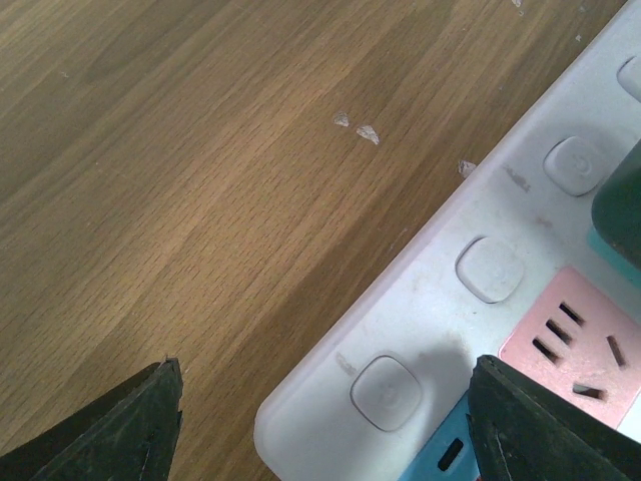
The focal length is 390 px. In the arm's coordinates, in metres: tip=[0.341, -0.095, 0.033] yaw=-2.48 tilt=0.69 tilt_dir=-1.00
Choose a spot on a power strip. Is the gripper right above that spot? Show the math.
Power strip: at (362, 405)
Where the gripper would land: (322, 385)
Error right in the picture: about 0.009 m
Error up in the picture: about -0.005 m
Picture right, in the arm's axes = (cos(yaw), sin(yaw)) = (cos(-2.48), sin(-2.48)) = (-0.789, -0.614)
Picture up, in the arm's axes = (-sin(yaw), cos(yaw)) = (0.614, -0.789)
Move = error right * picture right + error up * picture up = 0.009 * (-0.789, -0.614) + (-0.005) * (0.614, -0.789) = (-0.010, -0.002) m
Target = tip + move = (0.341, -0.095) + (-0.010, -0.002) = (0.331, -0.097) m
Distance to move = sqrt((-0.010)^2 + (-0.002)^2) = 0.010 m
Lined up (within 0.02 m)? 0.010 < 0.02, so yes
